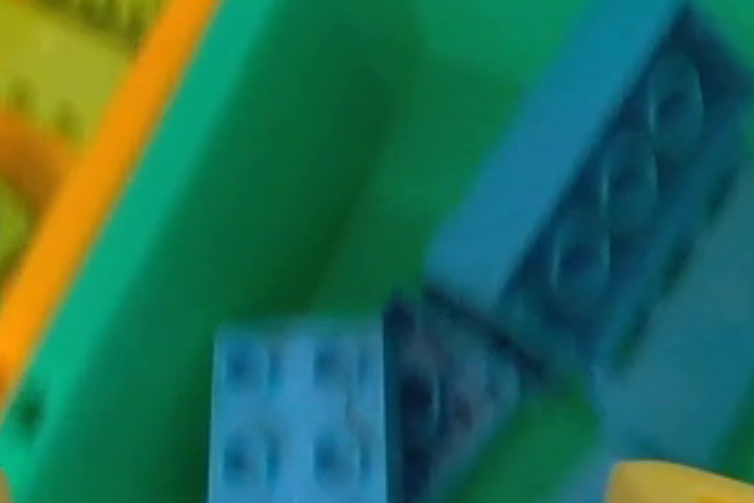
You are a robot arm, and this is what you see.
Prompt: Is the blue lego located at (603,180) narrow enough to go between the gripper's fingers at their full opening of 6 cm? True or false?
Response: true

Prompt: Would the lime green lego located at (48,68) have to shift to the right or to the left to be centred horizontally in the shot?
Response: right

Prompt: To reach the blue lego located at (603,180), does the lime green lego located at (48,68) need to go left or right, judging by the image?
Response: right

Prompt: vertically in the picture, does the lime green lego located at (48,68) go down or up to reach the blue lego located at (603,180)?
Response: down

